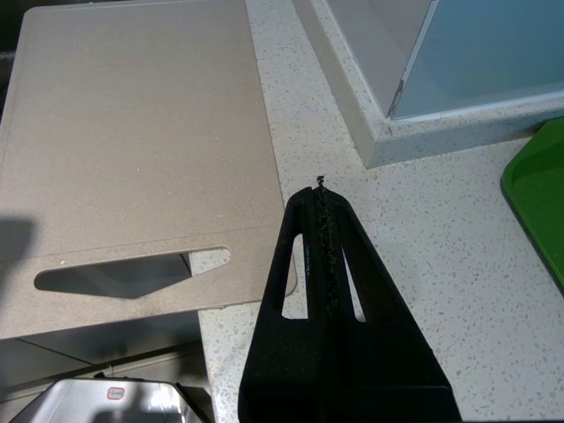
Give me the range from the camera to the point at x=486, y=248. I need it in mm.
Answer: 317
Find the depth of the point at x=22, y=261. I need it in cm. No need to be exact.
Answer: 30
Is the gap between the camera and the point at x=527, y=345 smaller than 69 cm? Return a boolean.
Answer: True
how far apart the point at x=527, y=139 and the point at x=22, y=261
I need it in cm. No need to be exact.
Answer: 46
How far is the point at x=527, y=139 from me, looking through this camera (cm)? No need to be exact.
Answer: 37
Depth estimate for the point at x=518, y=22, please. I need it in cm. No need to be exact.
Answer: 27
